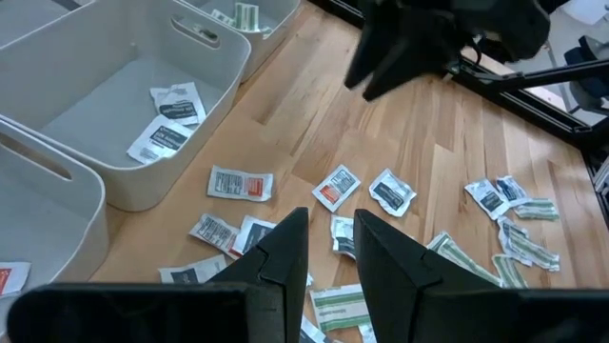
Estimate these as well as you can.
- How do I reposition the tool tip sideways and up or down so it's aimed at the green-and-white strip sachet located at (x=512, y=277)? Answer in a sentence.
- Move the gripper 233 millimeters to the right and 183 millimeters down.
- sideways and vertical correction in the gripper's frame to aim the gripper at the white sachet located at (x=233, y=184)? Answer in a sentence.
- The alignment correction needed for the white sachet located at (x=233, y=184) in the gripper's own frame is 84 millimeters to the left and 60 millimeters down.
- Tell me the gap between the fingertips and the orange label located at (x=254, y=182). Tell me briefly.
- Approximately 220 millimeters.
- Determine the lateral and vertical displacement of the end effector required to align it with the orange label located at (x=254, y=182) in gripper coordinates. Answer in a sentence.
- The alignment correction needed for the orange label located at (x=254, y=182) in the tool frame is 65 millimeters to the left and 62 millimeters down.
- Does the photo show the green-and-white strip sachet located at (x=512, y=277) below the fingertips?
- Yes.
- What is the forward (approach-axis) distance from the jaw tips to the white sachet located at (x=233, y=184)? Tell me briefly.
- Roughly 191 millimeters.
